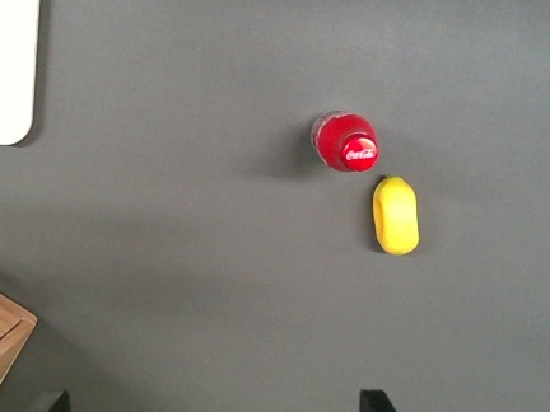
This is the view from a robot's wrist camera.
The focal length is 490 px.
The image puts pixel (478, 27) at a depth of 522 mm.
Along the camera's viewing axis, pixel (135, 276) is 580 mm out.
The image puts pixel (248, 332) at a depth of 598 mm.
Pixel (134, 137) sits 542 mm from the camera.
